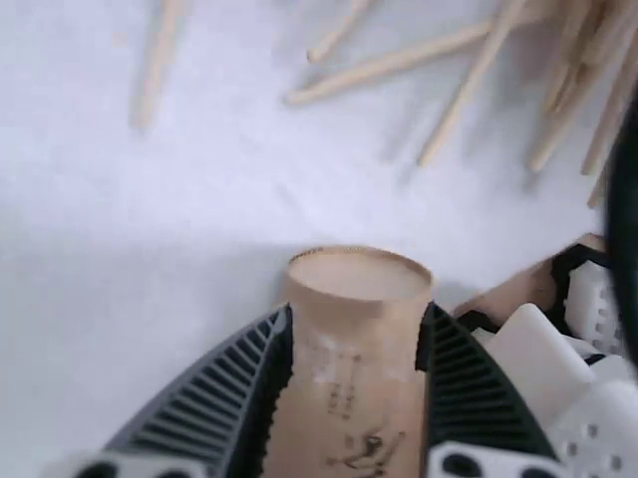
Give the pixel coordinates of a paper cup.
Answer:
[355, 382]

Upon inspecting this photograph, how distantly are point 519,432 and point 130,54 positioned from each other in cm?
15.3

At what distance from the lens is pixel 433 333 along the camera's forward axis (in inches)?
4.44

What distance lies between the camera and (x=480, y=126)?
0.169m

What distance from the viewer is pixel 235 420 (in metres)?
0.088

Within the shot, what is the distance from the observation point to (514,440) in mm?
81

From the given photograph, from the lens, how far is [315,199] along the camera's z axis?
17.7cm

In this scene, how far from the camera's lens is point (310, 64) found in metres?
0.155

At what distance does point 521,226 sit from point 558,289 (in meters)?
0.040

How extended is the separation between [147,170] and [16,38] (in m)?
0.057

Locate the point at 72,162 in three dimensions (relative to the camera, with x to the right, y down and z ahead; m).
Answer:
(-0.090, -0.028, 0.164)

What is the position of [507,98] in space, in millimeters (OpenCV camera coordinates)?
(69, -52, 165)

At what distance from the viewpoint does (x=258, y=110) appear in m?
0.160

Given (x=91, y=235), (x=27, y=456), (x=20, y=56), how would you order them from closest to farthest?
(x=20, y=56) < (x=91, y=235) < (x=27, y=456)

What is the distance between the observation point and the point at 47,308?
191 mm

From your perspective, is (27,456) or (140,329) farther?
(27,456)

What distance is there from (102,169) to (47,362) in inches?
3.93

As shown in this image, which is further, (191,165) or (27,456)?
(27,456)
